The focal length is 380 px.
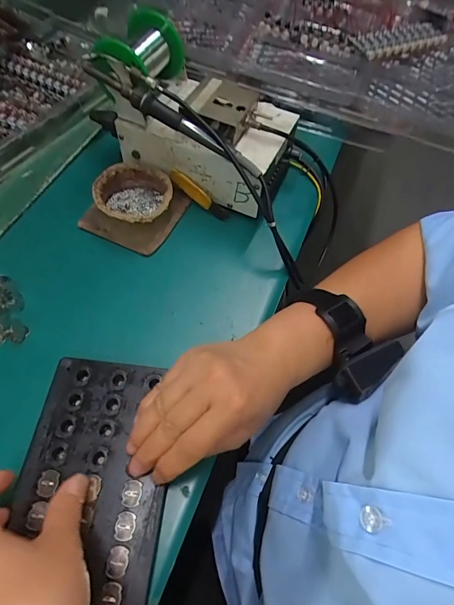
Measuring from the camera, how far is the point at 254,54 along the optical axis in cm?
53.8

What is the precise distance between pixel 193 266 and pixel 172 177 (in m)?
0.112

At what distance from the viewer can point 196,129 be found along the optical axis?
1.237 feet

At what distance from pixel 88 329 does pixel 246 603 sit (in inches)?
10.79

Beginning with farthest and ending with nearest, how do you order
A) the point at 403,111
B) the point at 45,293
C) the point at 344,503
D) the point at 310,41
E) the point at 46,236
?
1. the point at 310,41
2. the point at 403,111
3. the point at 46,236
4. the point at 45,293
5. the point at 344,503

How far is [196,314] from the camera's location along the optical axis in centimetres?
37.9

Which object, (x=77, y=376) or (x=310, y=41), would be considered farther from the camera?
(x=310, y=41)

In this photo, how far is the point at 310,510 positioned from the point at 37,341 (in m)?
0.274

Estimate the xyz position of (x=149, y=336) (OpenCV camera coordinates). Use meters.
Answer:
(-0.074, 0.032, 0.358)

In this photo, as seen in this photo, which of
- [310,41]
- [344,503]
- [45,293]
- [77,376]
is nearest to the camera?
[344,503]

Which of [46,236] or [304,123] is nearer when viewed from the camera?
[46,236]

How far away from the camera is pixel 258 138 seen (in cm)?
41.4

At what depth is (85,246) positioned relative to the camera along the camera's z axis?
0.410 meters

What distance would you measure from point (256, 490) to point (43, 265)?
0.309 meters

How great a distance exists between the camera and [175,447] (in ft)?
0.843

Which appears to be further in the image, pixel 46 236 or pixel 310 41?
pixel 310 41

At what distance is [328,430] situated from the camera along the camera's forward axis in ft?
0.981

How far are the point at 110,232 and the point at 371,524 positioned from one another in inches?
14.21

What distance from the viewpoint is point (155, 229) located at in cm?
42.0

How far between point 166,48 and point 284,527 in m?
0.467

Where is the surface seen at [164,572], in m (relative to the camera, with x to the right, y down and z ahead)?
(-0.045, 0.196, 0.273)

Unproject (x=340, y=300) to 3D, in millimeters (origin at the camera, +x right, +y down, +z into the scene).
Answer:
(100, -2, 333)

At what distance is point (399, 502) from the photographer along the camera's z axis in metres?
0.176
